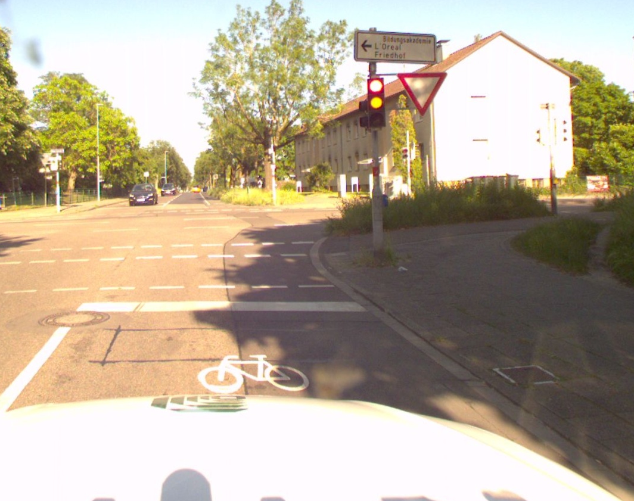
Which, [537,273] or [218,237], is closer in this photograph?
[537,273]

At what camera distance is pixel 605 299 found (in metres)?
7.26

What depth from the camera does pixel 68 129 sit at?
4738cm

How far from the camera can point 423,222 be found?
15.0 m

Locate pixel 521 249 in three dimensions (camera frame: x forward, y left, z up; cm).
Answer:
(1047, -316, 8)

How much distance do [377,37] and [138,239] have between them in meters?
7.86

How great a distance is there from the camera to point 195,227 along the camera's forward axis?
1811cm

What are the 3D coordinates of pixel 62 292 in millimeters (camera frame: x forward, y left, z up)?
(7482, 3501, -598)

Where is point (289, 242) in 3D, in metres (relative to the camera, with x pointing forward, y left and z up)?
(13.63, 0.74, 0.20)

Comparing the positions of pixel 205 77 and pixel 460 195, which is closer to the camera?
pixel 460 195

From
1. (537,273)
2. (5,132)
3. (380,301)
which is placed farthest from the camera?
(5,132)

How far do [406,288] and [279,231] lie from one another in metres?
8.51

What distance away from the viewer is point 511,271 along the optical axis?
898 centimetres

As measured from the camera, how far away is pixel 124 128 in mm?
49532

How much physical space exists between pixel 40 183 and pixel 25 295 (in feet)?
116

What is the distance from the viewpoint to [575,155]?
41191 mm

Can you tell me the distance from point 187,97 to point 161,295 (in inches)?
1269

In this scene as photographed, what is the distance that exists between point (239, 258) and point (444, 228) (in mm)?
5060

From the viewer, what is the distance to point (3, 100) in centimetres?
2724

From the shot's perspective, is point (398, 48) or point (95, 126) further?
point (95, 126)

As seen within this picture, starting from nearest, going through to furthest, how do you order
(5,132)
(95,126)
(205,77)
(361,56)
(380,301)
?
(380,301) < (361,56) < (5,132) < (205,77) < (95,126)

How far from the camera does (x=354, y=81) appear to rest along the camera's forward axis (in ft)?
122

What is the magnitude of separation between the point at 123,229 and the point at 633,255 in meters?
13.9
